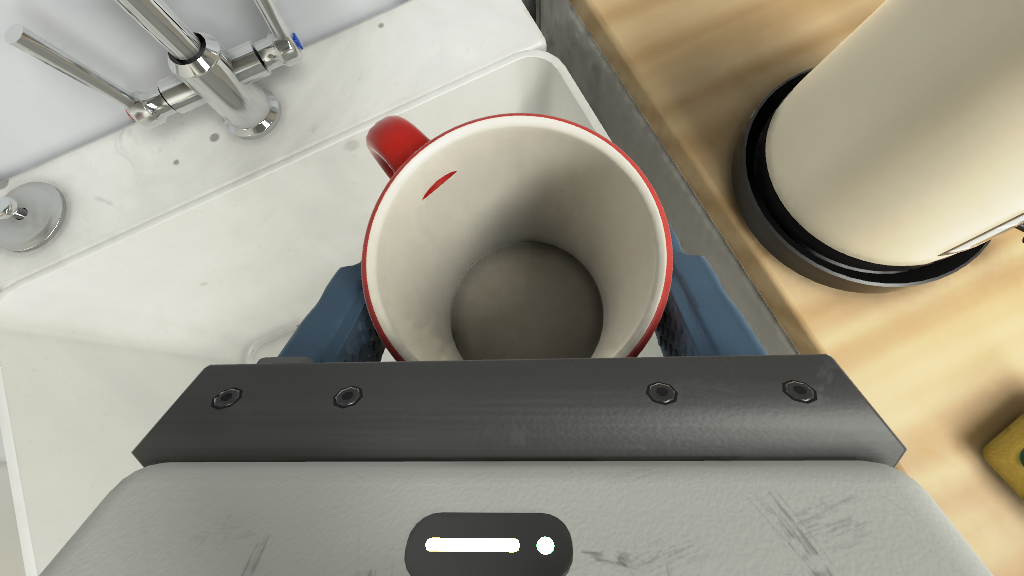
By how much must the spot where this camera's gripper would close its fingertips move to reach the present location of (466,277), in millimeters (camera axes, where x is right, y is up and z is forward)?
(-24, -11, 42)

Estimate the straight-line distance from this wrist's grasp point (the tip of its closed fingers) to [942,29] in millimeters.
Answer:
211

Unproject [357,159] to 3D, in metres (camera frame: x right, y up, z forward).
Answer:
(-0.152, 0.126, 0.440)

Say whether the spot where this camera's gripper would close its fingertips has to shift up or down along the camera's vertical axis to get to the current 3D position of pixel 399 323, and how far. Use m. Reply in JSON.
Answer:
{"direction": "down", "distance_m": 0.026}

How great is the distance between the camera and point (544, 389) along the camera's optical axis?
72 millimetres

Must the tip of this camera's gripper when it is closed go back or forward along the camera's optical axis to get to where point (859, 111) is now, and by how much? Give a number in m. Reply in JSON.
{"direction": "forward", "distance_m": 0.077}

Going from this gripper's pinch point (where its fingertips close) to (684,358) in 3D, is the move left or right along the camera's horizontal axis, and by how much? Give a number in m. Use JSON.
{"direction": "right", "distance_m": 0.026}

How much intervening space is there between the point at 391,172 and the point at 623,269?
9.3cm

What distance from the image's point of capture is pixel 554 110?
46.4 centimetres

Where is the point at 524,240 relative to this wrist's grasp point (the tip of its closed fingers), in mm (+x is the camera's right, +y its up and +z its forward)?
(2, 6, 43)

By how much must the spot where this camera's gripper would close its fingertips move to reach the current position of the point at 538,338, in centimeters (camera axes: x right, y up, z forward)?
(0.8, -3.8, 3.3)

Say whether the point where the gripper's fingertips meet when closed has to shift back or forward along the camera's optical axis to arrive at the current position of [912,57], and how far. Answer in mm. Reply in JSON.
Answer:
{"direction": "forward", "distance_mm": 46}

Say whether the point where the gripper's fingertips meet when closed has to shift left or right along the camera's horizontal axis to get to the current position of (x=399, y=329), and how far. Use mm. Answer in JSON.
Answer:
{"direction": "left", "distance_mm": 33}

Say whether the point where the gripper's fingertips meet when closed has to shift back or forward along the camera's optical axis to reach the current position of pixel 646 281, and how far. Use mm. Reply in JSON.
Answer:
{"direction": "back", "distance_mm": 43}

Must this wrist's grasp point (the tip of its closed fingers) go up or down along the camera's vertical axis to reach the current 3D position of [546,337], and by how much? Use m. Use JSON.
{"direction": "down", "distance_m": 0.038}

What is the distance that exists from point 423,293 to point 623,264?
7.0 centimetres

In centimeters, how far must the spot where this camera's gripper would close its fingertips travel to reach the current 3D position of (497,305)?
4.6

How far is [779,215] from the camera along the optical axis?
0.32 metres

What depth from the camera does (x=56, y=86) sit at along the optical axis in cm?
37.4

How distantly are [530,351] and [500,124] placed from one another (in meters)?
0.10
